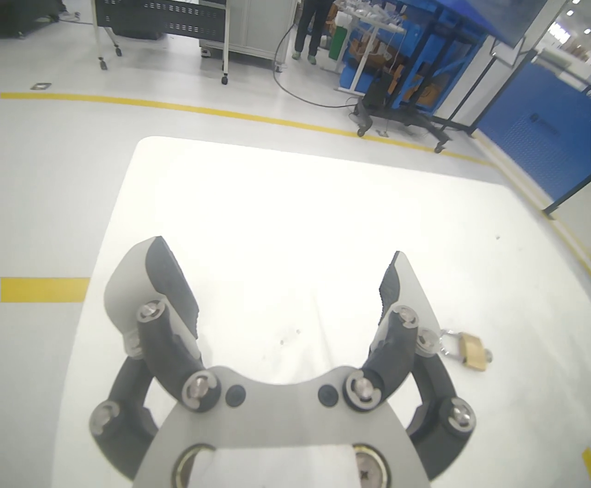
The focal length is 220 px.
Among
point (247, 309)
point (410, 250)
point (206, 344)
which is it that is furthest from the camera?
point (410, 250)

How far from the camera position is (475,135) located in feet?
9.268

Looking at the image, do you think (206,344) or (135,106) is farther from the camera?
(135,106)

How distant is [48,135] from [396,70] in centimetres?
313.5

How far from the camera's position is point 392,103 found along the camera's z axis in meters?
2.290

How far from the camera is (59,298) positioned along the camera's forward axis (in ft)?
2.446

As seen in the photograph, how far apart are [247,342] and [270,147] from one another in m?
1.627

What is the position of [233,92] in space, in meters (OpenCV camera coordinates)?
(-0.492, -1.409, 2.015)

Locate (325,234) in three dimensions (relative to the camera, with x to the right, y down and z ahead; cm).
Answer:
(6.3, -1.6, 35.5)

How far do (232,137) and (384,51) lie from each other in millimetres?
2248

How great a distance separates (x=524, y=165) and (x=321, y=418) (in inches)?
142.40

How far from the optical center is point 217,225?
31.3 centimetres

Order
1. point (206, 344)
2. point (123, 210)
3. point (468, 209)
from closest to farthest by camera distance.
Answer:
point (206, 344) < point (123, 210) < point (468, 209)

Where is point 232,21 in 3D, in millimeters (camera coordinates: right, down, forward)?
(-569, -2333, 2170)

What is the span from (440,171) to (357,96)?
1516mm

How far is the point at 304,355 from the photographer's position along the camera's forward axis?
24.7 cm

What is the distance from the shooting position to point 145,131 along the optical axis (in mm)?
1394

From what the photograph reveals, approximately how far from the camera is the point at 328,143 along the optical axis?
6.151 feet

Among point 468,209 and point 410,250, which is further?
point 468,209

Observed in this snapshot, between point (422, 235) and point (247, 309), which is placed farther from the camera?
point (422, 235)

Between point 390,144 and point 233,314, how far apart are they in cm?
240.5

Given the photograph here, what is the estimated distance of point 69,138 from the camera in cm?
119.2

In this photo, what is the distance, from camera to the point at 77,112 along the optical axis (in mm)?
1339
